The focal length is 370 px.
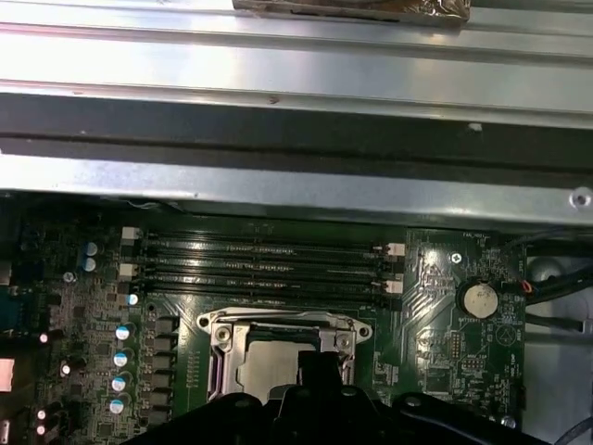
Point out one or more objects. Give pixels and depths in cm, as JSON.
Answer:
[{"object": "case wall", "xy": [278, 176], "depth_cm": 7.2}, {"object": "cover", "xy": [222, 338], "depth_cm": 20.8}, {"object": "cpu", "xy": [264, 371], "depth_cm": 20.7}]

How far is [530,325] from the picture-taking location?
0.232 metres

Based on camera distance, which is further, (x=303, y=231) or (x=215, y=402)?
(x=303, y=231)

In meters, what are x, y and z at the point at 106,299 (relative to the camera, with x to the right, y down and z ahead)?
(-0.111, 0.043, 0.216)

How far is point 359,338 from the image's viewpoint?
8.41 inches

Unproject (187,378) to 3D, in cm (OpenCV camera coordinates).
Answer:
(-6.2, 8.9, 21.3)

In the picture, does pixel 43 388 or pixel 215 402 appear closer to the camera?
pixel 215 402

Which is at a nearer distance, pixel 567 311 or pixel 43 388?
pixel 43 388

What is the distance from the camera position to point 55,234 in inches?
8.58

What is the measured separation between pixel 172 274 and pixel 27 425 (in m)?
0.120

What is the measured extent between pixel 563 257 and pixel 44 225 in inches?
12.73

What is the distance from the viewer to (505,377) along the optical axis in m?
0.215

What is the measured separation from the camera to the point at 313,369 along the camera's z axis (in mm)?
131

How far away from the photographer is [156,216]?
0.711 ft

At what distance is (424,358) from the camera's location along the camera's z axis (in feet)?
0.705

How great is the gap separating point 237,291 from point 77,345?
0.325 feet

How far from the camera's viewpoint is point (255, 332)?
8.33 inches

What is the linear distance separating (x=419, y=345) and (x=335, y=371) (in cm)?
10.5
